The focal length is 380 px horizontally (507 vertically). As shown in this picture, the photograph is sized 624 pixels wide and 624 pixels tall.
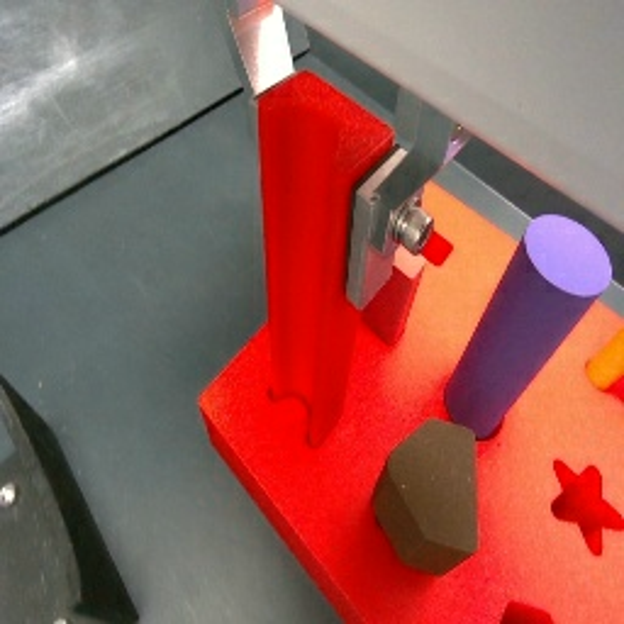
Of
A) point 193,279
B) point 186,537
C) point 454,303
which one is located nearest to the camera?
point 186,537

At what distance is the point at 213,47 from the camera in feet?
1.416

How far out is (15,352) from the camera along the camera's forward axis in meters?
0.290

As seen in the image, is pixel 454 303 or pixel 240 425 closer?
pixel 240 425

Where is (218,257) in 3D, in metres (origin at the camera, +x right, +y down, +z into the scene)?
(-0.077, -0.037, 0.339)

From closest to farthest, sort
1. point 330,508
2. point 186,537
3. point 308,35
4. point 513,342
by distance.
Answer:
point 513,342 → point 330,508 → point 186,537 → point 308,35

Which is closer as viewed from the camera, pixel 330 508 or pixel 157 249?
pixel 330 508

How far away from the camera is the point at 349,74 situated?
18.55 inches

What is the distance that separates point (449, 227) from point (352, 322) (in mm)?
155

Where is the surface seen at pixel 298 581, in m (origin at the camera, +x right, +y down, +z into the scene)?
(-0.004, 0.122, 0.227)

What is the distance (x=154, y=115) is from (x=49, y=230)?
0.137m

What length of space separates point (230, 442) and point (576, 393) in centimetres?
21.1

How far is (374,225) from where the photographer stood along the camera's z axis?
0.402 ft

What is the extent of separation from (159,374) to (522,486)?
0.245 m

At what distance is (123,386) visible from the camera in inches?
11.02

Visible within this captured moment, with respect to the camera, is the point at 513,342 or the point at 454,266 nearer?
the point at 513,342

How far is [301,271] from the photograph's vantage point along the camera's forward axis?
0.164 m

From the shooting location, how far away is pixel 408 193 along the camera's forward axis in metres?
0.114

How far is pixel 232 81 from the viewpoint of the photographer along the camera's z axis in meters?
0.445

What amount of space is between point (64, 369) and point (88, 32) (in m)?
0.255

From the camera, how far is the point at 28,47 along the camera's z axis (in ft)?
1.137

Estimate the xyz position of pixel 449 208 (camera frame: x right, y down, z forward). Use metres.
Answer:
(0.117, -0.063, 0.305)

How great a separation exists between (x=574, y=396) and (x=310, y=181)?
0.667 ft
